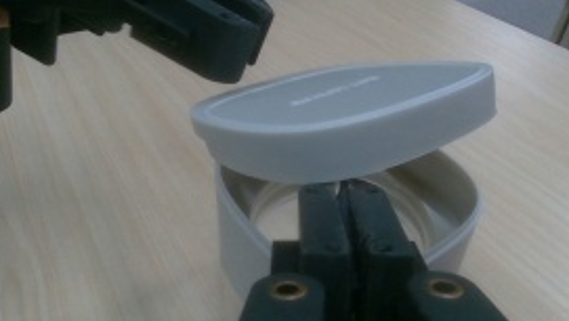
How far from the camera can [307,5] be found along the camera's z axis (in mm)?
541

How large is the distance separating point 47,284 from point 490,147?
0.299 meters

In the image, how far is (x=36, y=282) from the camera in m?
0.232

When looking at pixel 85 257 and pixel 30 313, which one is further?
pixel 85 257

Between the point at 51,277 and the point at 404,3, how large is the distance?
0.484m

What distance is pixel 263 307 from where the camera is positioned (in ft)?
0.210

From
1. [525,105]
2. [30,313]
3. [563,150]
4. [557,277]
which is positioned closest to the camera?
[30,313]

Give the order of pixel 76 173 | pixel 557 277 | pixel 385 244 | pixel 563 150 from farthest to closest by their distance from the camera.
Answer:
pixel 563 150
pixel 76 173
pixel 557 277
pixel 385 244

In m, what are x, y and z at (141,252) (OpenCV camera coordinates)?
(-0.078, 0.051, 0.248)

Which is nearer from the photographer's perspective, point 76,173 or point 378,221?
point 378,221

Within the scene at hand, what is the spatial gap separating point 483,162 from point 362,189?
0.252 meters

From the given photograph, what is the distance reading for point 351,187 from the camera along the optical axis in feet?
0.331

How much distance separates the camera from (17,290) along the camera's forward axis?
0.228 meters

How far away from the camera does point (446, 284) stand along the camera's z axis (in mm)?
69

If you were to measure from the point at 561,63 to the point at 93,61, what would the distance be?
1.455 feet

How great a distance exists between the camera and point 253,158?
12.4 cm

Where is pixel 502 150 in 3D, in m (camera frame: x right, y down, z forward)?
(0.160, -0.008, 0.331)

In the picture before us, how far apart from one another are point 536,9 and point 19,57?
2.165m

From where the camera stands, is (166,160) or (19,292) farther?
(166,160)

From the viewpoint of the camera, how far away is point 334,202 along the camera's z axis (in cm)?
9.6

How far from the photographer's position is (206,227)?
0.867 ft

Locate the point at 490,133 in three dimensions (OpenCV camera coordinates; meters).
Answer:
(0.158, -0.021, 0.348)

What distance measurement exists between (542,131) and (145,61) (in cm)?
33.9
